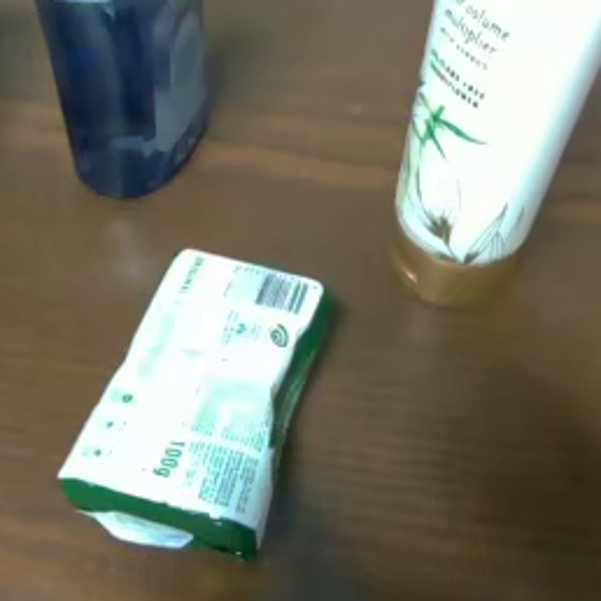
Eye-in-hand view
What's the green-white packet at column 171, row 464's width? Round it. Answer: The width of the green-white packet at column 171, row 464 is 2 in.
Can you estimate how long the green-white packet at column 171, row 464 is? Round it. Answer: The maximum extent of the green-white packet at column 171, row 464 is roughly 3 in.
Estimate the camera's range to the green-white packet at column 171, row 464. Round it. Answer: Seen from the camera, the green-white packet at column 171, row 464 lies at a depth of 8 in.
